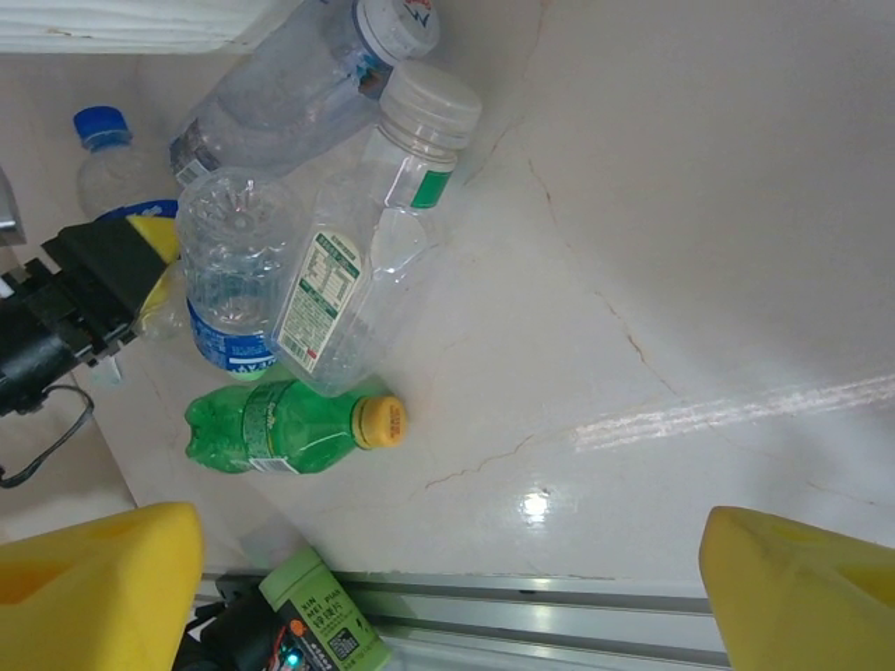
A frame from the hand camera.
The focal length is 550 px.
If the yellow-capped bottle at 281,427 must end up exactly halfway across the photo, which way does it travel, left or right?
right

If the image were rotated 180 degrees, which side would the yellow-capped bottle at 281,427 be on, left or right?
right

